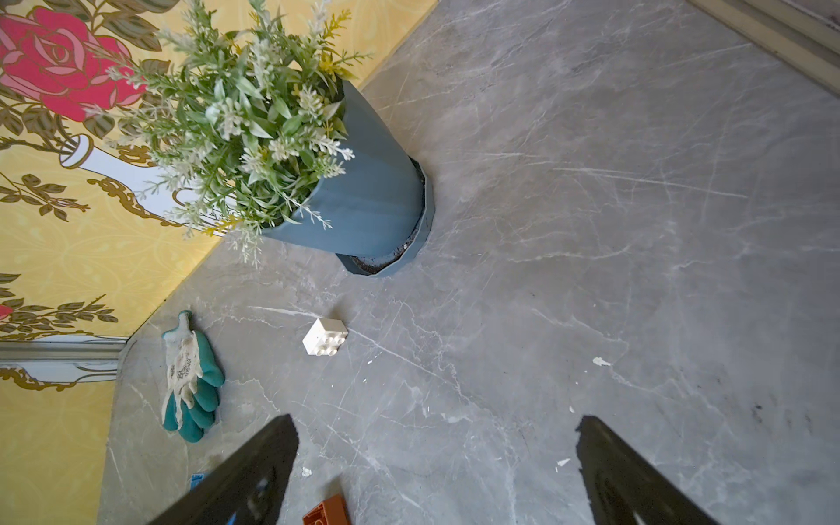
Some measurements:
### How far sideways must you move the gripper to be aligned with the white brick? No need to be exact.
11 centimetres to the left.

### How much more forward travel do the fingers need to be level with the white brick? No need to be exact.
Approx. 19 centimetres.

